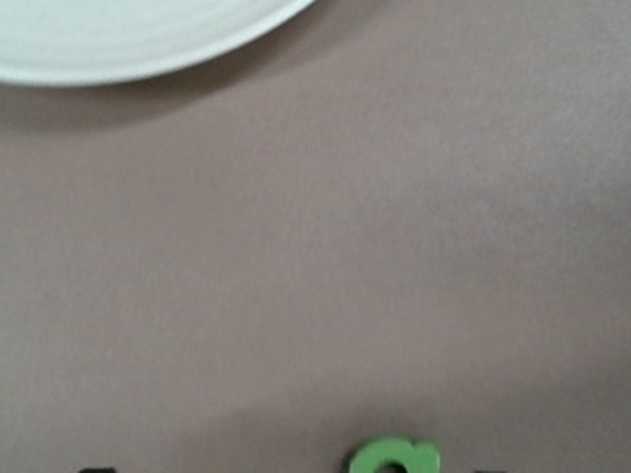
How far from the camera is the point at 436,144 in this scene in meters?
0.214

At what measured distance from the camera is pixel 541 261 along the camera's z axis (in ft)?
0.701

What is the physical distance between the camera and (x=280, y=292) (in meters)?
0.209

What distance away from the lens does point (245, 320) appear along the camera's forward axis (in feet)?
0.682

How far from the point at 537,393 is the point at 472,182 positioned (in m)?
0.062

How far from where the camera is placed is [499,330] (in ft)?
0.694

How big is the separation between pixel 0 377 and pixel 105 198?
5.4 cm

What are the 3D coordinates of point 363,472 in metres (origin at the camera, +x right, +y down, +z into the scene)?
(0.013, 0.062, 0.200)

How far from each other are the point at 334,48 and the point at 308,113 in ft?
0.066

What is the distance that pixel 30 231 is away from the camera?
207 millimetres

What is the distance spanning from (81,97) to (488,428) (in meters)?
0.144

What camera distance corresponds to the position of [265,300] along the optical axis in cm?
20.9

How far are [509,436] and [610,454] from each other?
0.029 metres

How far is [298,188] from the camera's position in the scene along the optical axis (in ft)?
0.693

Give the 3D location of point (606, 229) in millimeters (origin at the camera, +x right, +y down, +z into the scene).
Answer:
(83, -2, 215)

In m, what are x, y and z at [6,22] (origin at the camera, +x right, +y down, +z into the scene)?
(-0.080, -0.055, 0.199)

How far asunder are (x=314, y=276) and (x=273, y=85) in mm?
54

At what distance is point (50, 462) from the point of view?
202mm
